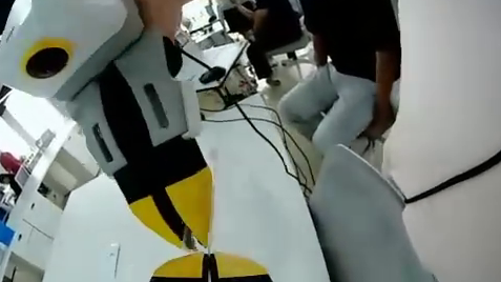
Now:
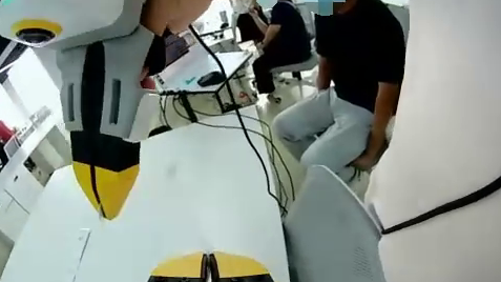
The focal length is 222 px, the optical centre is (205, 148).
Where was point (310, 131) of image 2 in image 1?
[316, 109]
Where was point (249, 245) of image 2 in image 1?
[279, 233]
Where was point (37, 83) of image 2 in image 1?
[36, 109]
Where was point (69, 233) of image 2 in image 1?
[99, 251]
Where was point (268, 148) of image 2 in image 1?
[280, 133]
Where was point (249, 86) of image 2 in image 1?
[247, 74]
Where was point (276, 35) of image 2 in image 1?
[265, 19]
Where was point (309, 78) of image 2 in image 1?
[304, 56]
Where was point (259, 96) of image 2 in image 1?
[259, 82]
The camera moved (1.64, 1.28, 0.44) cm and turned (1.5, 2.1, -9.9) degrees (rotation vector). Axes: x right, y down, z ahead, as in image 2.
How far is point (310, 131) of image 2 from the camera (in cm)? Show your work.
In image 1: (316, 109)
Lens distortion: too large to triangulate
Depth by eye ≈ 93.3 cm
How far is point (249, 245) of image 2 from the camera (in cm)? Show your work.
In image 1: (279, 233)
Lens distortion: too large to triangulate
Depth by eye ≈ 41.5 cm
